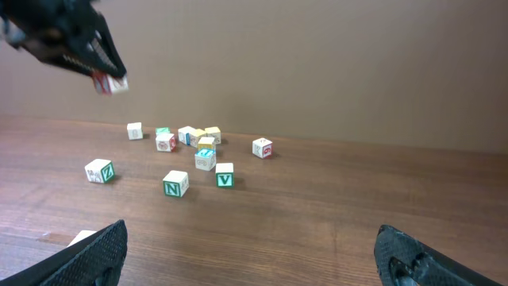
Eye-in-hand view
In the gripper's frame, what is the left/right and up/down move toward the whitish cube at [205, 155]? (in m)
Go 0.089 meters left and 0.151 meters down.
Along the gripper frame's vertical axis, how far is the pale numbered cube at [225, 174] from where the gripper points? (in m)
You'd move 0.157 meters down.
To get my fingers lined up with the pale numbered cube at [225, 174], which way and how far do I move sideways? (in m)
I'd say 0.046 meters left.
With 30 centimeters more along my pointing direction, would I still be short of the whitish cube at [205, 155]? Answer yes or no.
yes
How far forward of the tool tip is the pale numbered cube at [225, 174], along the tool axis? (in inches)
Roughly 11.8 inches.
